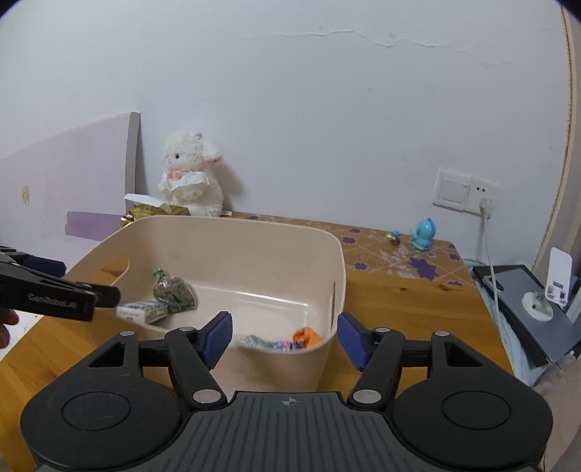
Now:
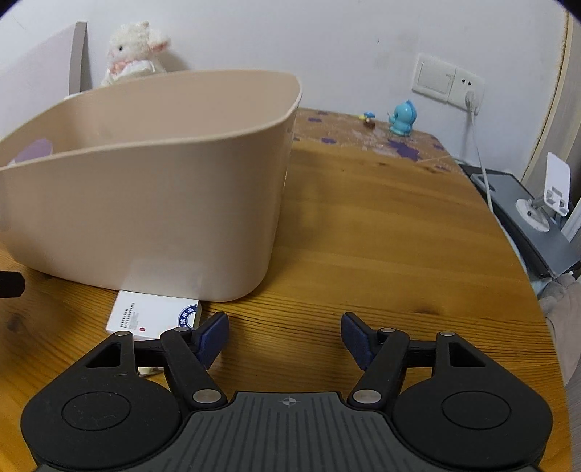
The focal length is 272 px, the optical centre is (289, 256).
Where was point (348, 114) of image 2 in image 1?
[377, 230]
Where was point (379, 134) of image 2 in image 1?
[403, 252]
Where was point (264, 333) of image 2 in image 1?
hidden
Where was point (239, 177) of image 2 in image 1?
[313, 364]
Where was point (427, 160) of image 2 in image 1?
[443, 277]
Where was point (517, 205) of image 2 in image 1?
[523, 300]
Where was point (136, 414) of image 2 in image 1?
on the gripper
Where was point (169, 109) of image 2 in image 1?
[235, 249]
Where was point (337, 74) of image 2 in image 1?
[368, 194]
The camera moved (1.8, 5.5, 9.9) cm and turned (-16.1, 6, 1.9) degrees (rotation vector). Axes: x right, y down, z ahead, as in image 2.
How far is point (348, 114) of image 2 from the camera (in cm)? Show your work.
Match in image 1: (377, 230)
Lens distortion: too large to triangulate
Depth ≈ 51.7 cm
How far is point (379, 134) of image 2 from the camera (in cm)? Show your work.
Match in image 1: (403, 252)
Lens distortion: too large to triangulate
Depth ≈ 44.6 cm
